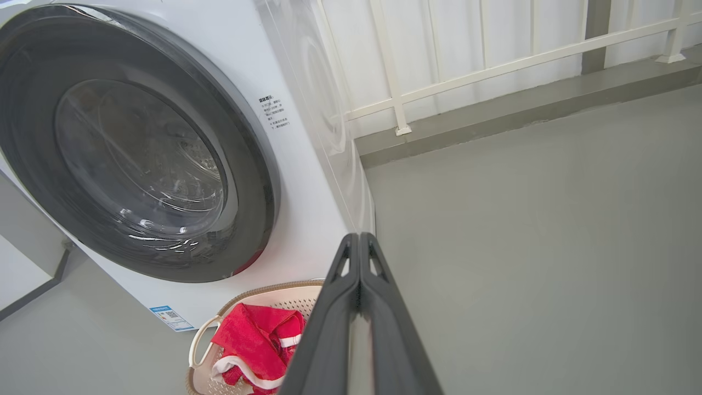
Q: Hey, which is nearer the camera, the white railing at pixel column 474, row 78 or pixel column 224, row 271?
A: pixel column 224, row 271
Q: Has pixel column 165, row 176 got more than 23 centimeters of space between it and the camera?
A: yes
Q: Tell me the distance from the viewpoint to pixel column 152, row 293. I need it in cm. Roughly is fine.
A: 65
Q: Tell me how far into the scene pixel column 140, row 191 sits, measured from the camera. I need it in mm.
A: 541
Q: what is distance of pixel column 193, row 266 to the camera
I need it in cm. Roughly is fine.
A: 54
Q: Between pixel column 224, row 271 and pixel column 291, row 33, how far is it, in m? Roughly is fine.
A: 0.46
